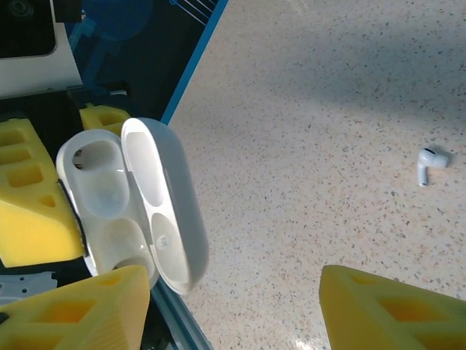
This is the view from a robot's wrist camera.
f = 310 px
Input: I need the image direction: is the white charging case at (131,233) up or down from the earbud in this shot?
Output: down
Input: Tell me: which way should the gripper move sideways to line up with the white charging case at (131,233), left or right?
Output: left
Input: With the earbud as the reference, is the white charging case at (131,233) to its left or right in the image?
Output: left
Input: Compared with the white charging case at (131,233), is the earbud farther from the camera or closer to it?
Output: farther
